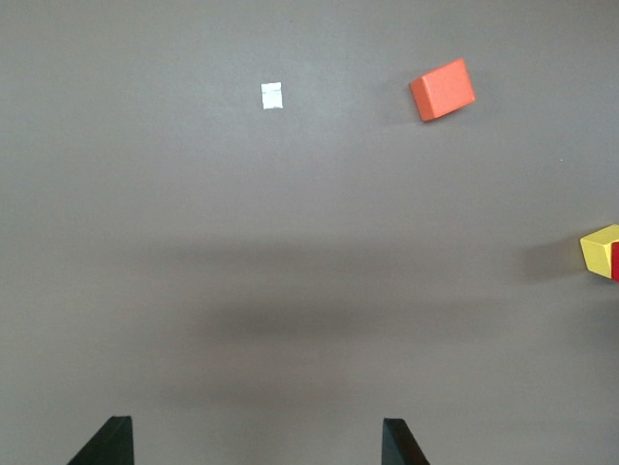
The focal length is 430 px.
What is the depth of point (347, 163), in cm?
53.9
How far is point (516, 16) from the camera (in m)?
0.496
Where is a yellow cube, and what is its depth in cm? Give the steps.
Position in the image: (596, 245)
Endpoints: (589, 269), (613, 226)
Apparent size = √((613 - 589)² + (269 - 226)²) = 49 px
True size ≈ 6.2 cm
Depth = focal length · true size / apparent size = 430 · 6.2 / 49 = 54.4 cm
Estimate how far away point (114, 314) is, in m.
0.590
